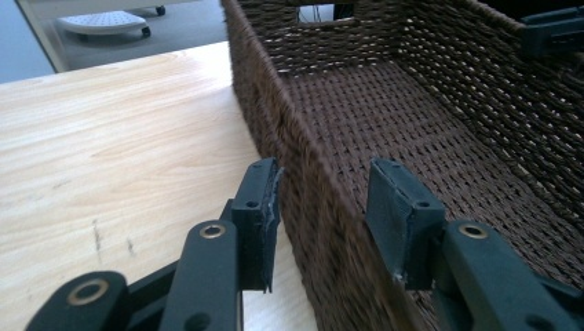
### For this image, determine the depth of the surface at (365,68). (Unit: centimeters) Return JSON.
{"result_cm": 41.2}

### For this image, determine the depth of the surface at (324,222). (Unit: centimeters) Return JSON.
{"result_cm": 14.6}

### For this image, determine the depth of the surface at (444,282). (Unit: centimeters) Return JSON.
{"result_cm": 7.0}

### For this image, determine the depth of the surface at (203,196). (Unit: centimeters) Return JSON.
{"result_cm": 26.4}

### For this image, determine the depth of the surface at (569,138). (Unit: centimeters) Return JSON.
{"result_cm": 25.0}

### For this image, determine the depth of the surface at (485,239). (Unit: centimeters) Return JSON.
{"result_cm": 6.5}

